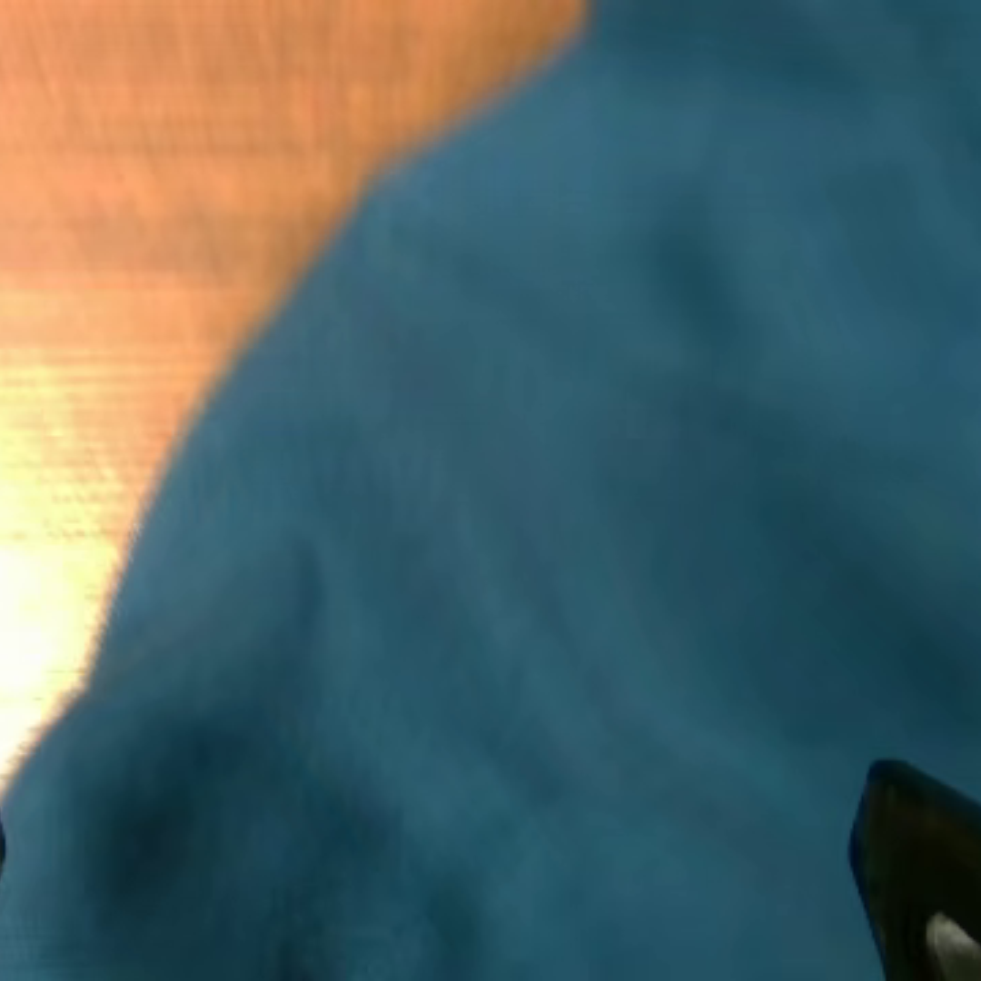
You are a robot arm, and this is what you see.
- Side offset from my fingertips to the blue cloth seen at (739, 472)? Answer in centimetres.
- Right by 6.1 cm.
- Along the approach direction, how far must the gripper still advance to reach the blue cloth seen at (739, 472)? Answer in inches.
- About 3.4 in.
